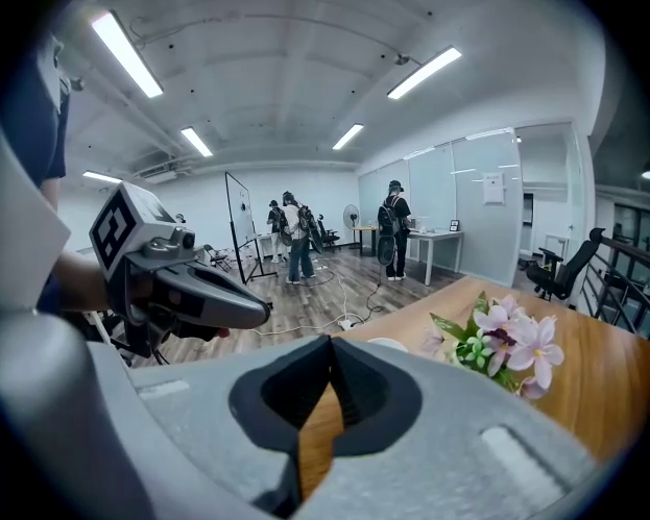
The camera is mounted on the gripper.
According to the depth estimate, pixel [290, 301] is two hundred thirteen centimetres from the camera.
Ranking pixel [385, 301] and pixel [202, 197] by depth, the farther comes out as pixel [202, 197].
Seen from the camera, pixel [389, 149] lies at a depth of three hundred thirty-nine centimetres.
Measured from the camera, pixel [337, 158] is four hundred fifty-four centimetres away.
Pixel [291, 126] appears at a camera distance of three hundred forty-nine centimetres.
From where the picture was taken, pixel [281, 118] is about three hundred seven centimetres away.
